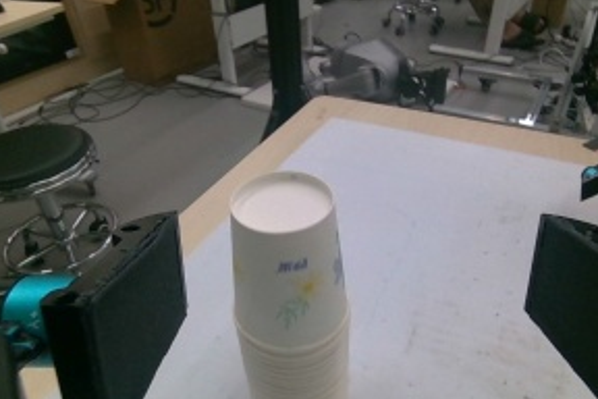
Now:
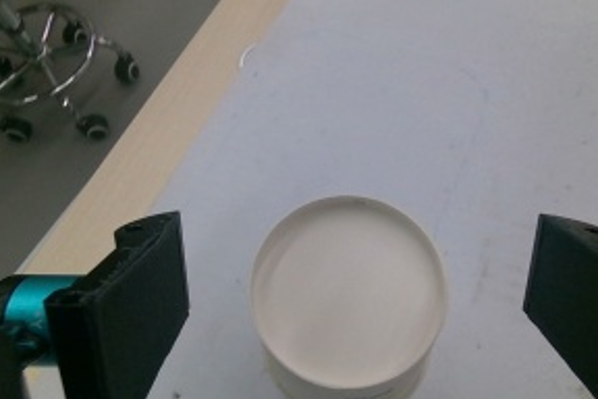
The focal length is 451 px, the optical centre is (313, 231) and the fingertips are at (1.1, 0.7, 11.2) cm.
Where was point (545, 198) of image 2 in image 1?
[458, 285]
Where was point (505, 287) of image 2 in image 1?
[430, 343]
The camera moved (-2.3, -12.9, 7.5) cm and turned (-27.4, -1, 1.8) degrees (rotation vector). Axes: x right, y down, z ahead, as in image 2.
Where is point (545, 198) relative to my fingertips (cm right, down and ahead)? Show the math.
Same point in image 1: (458, 285)
Lens distortion: small
Corrected for the turn = (458, 285) rotated by (27.4, 1, -1.8) degrees = (475, 56)
Parallax in y = 56 − 198 = -142 px
Pixels from centre = 56 − 231 = -175 px
Depth = (focal length × move down − pixels from centre × move ahead) ÷ parallax = (451 × (-12.9) − (-175) × 7.5) ÷ (-142) = (-5817.9 − (-1312.5)) ÷ (-142) = -4505.4 ÷ (-142) = 31.7 cm
Right of the camera = (x − centre x) × depth ÷ focal length = (545 − 313) × 31.7 ÷ 451 = 16.3 cm
Down from the camera = (y − centre y) × depth ÷ focal length = (198 − 231) × 31.7 ÷ 451 = -2.3 cm
From the fingertips = (right, down, depth) − fingertips = (16.3, -2.3, 31.7) − (1.1, 0.7, 11.2) = (15.2, -3.0, 20.5) cm
Would closing now pinch that exact spot? no
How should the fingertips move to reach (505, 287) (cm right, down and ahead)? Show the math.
Same point in image 1: (430, 343)
Lens distortion: small
Corrected for the turn = (430, 343) rotated by (27.4, 1, -1.8) degrees = (439, 119)
Parallax in y = 119 − 287 = -168 px
Pixels from centre = 119 − 231 = -112 px
Depth = (focal length × move down − pixels from centre × move ahead) ÷ parallax = (451 × (-12.9) − (-112) × 7.5) ÷ (-168) = (-5817.9 − (-840)) ÷ (-168) = -4977.9 ÷ (-168) = 29.6 cm
Right of the camera = (x − centre x) × depth ÷ focal length = (505 − 313) × 29.6 ÷ 451 = 12.6 cm
Down from the camera = (y − centre y) × depth ÷ focal length = (287 − 231) × 29.6 ÷ 451 = 3.7 cm
From the fingertips = (right, down, depth) − fingertips = (12.6, 3.7, 29.6) − (1.1, 0.7, 11.2) = (11.5, 3.0, 18.4) cm
Would closing now pinch that exact spot? no
